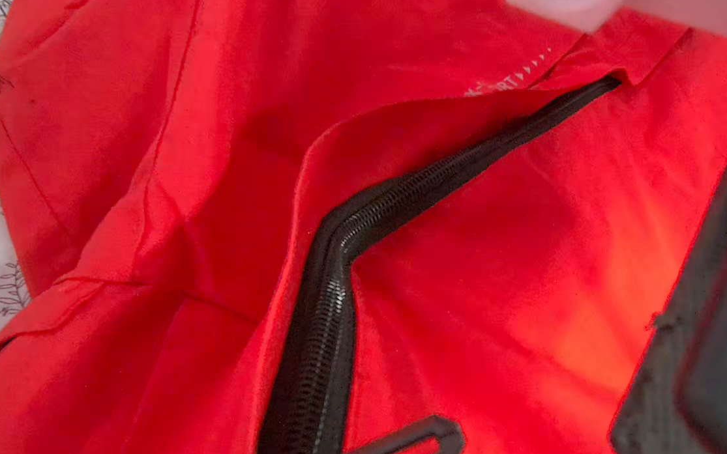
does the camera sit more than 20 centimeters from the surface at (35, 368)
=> no
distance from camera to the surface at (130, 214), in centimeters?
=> 14.4 centimeters
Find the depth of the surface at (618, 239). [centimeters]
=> 15.7 centimeters
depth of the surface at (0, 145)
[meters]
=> 0.197 meters
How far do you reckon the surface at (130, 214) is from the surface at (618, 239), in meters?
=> 0.166 meters
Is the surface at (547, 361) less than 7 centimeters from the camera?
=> no
